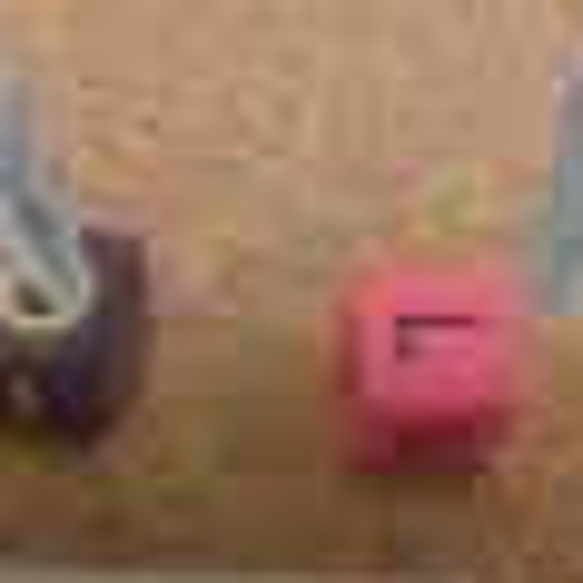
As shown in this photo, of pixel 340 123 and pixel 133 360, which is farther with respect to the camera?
pixel 340 123

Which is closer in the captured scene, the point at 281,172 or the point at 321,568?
the point at 321,568

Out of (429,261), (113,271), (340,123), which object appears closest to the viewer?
(113,271)

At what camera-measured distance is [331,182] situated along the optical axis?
28.8 centimetres

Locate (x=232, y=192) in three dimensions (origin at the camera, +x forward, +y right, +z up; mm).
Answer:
(283, -16, 27)

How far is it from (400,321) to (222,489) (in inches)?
2.26

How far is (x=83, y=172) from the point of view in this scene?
0.923 feet

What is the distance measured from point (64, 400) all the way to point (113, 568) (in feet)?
0.13

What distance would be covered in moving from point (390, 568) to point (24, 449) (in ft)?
0.29

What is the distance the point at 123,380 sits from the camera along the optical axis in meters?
0.24

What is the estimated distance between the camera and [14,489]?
23.7 centimetres

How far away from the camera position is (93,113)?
29.2 centimetres

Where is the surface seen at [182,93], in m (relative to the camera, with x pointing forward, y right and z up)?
(0.299, -0.031, 0.057)

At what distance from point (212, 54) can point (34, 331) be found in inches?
4.82

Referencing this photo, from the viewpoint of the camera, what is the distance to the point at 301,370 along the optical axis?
0.26 meters

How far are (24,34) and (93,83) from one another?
27mm

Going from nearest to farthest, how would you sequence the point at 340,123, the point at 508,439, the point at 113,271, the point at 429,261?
the point at 113,271, the point at 508,439, the point at 429,261, the point at 340,123

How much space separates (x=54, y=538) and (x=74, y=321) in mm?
50

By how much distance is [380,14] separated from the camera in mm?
323

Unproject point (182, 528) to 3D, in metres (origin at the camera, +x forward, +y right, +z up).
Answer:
(0.237, -0.024, -0.053)

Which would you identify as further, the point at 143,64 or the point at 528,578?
the point at 143,64

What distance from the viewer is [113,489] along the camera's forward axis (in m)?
0.24

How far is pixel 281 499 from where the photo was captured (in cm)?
24.2
